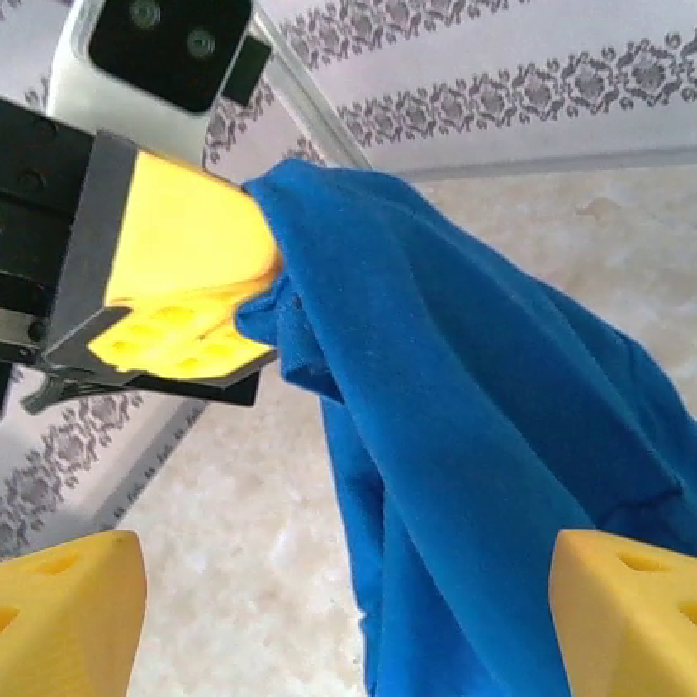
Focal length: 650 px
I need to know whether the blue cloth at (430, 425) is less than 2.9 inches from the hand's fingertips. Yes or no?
yes
